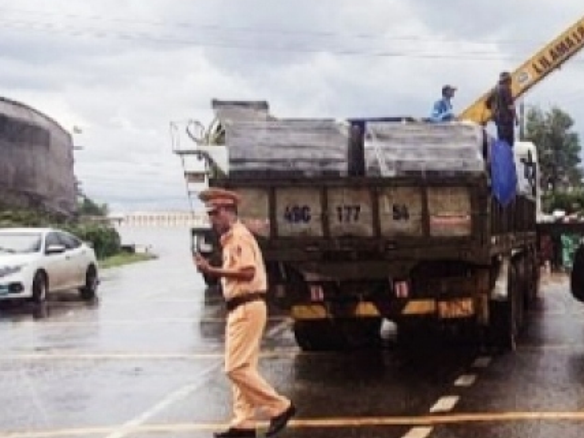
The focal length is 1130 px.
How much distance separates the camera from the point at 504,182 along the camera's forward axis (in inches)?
483

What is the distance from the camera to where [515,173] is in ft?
44.2

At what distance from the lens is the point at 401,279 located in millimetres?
11109

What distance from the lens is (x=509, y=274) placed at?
41.3ft

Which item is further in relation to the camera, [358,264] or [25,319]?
[25,319]

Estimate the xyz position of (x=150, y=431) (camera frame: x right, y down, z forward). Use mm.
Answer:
(-1039, 1579, 8440)

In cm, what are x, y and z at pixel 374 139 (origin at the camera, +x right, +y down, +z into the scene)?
(81, -77, 1104)

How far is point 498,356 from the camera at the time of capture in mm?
12240

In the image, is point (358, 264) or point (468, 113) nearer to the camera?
point (358, 264)

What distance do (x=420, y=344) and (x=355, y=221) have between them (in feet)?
9.18

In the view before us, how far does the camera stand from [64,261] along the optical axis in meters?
21.4

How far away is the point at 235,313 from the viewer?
26.5 ft

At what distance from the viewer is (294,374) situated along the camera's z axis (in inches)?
443

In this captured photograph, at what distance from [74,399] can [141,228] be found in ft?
198

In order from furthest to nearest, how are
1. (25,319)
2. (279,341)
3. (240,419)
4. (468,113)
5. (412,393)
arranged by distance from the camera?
(468,113) → (25,319) → (279,341) → (412,393) → (240,419)

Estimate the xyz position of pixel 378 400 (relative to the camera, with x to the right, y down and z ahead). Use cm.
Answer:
(74, 155, 959)

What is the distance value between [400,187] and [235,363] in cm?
352

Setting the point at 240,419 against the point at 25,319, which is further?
the point at 25,319

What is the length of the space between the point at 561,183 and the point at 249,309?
38002 millimetres

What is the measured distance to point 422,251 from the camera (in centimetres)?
1097

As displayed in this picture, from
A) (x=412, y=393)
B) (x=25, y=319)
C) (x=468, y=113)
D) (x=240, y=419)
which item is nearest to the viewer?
(x=240, y=419)

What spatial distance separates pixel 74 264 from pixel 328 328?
10.1 m

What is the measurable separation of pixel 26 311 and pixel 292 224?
31.3 ft
